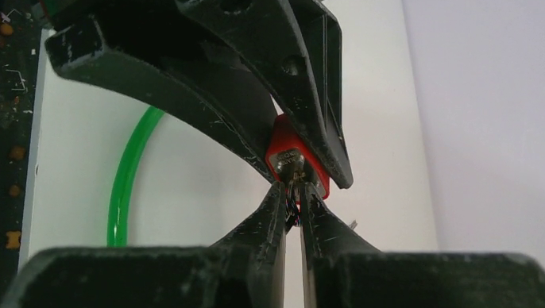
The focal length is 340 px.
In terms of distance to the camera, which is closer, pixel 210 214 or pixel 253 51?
pixel 253 51

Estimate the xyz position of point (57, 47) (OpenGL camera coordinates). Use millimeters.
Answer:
(-56, 28, -93)

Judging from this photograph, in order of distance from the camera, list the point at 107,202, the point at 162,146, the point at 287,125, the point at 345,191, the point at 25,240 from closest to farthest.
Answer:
the point at 287,125 → the point at 25,240 → the point at 107,202 → the point at 162,146 → the point at 345,191

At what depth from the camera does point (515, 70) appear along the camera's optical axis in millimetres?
625

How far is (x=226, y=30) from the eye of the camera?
0.089 meters

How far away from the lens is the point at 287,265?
34.8 centimetres

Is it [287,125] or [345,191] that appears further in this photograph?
[345,191]

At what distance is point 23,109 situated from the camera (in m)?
0.223

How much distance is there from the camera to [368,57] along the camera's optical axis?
591 millimetres

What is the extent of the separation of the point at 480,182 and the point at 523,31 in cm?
30.6

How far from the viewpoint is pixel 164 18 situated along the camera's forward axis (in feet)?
0.347

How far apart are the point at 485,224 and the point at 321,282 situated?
28.83 inches

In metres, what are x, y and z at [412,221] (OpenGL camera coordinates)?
(0.256, -0.122, -0.608)

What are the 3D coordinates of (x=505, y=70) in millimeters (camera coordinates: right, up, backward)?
(459, 165, -637)

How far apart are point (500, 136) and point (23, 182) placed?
72.8 cm

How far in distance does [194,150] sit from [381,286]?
0.270m

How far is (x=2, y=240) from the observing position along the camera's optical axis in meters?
0.203

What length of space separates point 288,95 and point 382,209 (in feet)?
1.487

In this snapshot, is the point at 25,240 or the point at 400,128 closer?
the point at 25,240

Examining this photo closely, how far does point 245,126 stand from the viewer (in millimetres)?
137

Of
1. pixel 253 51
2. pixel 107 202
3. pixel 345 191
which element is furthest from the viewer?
pixel 345 191

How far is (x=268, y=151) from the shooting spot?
0.477ft

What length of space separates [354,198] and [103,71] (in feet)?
1.366
